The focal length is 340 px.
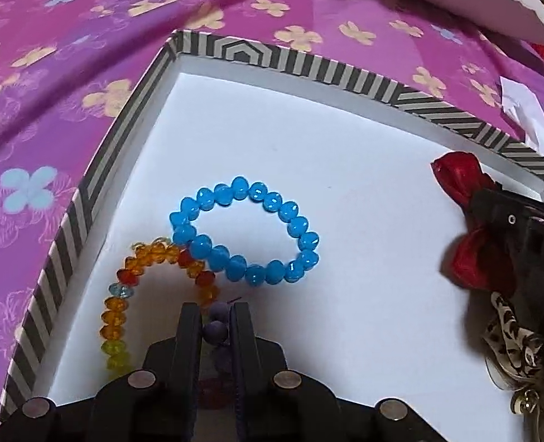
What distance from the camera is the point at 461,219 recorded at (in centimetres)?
20.4

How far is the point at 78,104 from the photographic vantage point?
18.9 centimetres

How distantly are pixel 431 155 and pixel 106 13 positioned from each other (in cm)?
30.1

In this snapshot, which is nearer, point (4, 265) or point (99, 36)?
point (4, 265)

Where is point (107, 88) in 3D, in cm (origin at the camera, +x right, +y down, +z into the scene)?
(-10.8, -9.1, 20.1)

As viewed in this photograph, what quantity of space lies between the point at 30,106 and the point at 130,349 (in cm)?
16.3

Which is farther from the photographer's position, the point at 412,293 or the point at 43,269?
the point at 412,293

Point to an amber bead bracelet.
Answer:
(128, 292)

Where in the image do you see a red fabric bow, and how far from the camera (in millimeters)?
(460, 172), 209 millimeters

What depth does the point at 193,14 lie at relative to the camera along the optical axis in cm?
24.4

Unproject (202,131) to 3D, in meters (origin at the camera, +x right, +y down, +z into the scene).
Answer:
(-0.039, -0.052, 0.192)

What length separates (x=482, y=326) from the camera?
0.564 feet

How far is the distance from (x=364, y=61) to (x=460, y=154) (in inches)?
4.61

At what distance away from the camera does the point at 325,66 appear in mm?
199

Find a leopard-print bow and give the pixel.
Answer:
[514,346]

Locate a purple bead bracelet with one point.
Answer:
[216, 328]

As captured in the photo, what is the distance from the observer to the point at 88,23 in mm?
237

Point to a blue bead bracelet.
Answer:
(245,235)

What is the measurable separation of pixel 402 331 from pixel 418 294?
23 mm

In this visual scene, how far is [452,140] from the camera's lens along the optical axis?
0.224m

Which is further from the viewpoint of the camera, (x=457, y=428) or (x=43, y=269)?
(x=457, y=428)

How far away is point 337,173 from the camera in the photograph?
0.647ft
